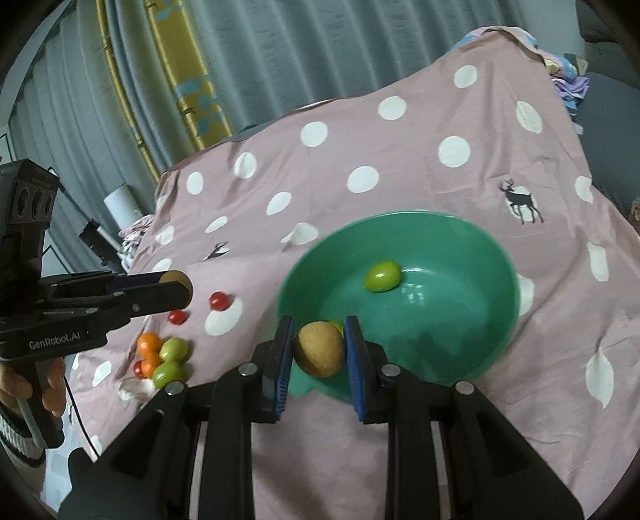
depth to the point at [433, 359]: 0.20 m.
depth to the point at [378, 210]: 0.42 m.
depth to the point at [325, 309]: 0.27 m.
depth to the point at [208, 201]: 0.66 m.
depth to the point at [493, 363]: 0.11 m.
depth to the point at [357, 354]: 0.09 m.
